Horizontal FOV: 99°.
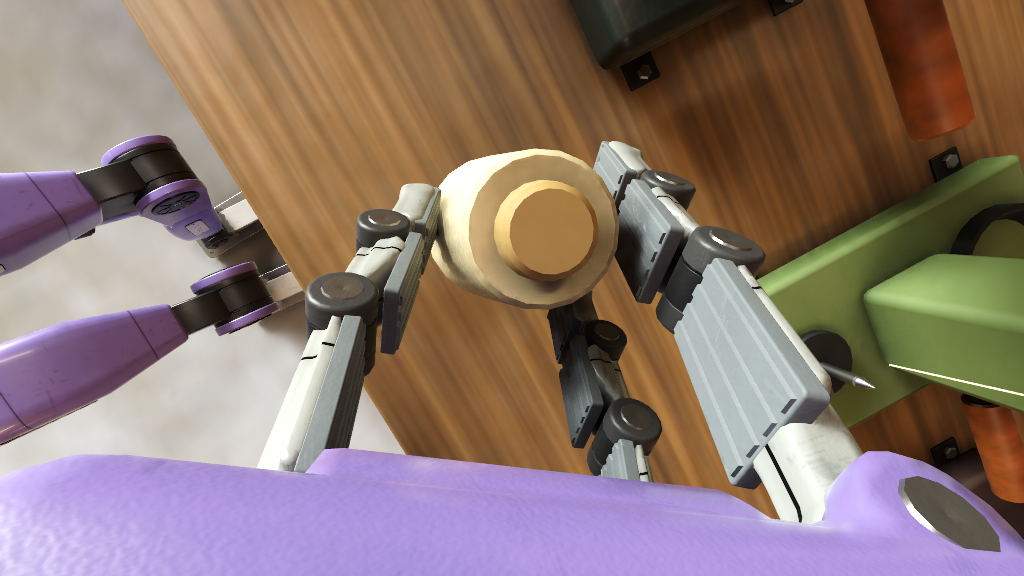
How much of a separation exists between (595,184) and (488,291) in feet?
0.11

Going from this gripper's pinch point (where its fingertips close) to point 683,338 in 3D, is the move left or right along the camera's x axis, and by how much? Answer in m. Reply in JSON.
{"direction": "right", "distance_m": 0.036}

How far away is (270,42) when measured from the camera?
0.29 metres

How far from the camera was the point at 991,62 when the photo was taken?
34.9cm

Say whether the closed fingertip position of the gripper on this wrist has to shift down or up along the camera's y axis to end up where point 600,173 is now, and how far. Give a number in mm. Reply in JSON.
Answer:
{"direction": "up", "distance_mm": 25}

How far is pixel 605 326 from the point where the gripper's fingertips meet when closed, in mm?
42

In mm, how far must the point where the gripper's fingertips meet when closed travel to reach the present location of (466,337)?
198

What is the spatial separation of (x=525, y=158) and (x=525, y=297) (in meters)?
0.03

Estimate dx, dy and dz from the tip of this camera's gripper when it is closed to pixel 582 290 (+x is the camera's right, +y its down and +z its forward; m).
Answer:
(0.018, 0.012, -0.046)

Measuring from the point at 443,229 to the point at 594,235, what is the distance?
0.06 meters

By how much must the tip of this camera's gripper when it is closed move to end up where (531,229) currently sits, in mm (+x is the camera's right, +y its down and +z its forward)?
(6, 0, -59)

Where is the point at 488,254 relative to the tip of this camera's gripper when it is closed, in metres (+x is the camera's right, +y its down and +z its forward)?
(-0.003, 0.004, -0.049)

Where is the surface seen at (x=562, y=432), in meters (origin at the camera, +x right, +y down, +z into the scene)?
(0.041, 0.116, 0.355)

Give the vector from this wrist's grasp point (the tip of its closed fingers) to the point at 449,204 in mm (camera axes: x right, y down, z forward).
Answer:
(-17, -13, -16)

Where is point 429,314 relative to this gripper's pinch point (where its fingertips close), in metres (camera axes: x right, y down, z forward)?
(-0.060, 0.031, 0.183)

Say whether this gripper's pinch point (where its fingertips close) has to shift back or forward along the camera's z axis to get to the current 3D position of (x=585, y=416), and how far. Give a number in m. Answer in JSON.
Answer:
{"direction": "back", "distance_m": 0.022}

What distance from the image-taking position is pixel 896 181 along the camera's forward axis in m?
0.35

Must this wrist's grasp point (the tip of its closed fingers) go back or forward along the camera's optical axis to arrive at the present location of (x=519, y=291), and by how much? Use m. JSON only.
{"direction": "back", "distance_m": 0.047}

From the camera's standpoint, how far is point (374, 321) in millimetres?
98

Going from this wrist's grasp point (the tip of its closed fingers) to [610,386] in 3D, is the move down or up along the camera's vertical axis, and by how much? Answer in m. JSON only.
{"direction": "down", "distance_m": 0.040}
